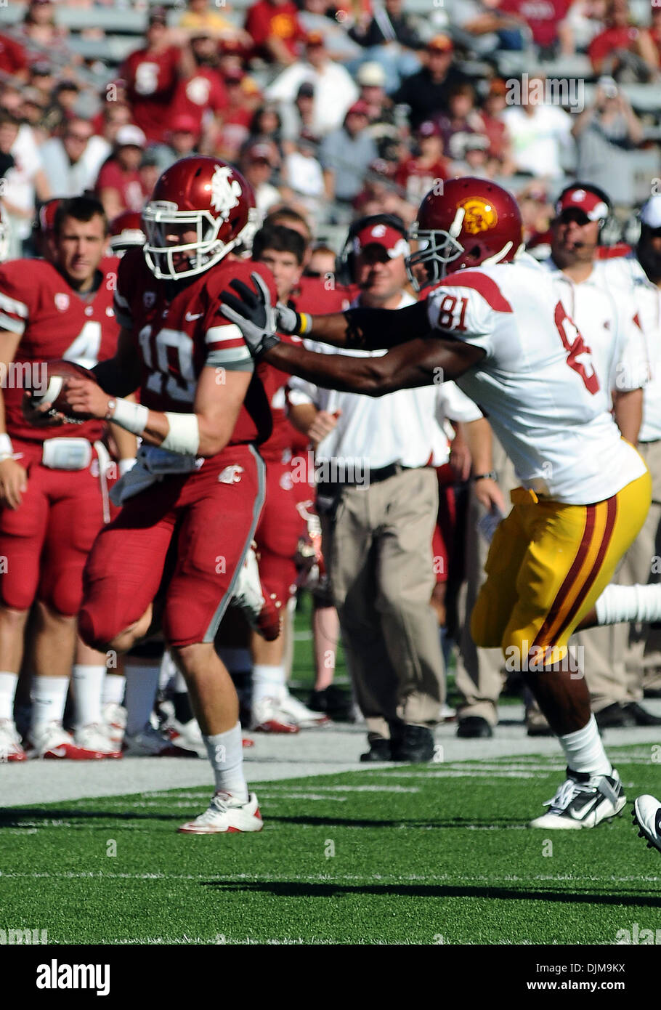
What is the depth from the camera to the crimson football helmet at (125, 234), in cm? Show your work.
Edge pixels: (123, 212), (123, 255)
Real size across the view ≈ 20.2 cm
Size in pixels = 255 - 212 = 43 px
Focal length ≈ 1740 px
Distance from the camera = focal length · real size / size in pixels = 1740 · 20.2 / 43 = 817.4 cm
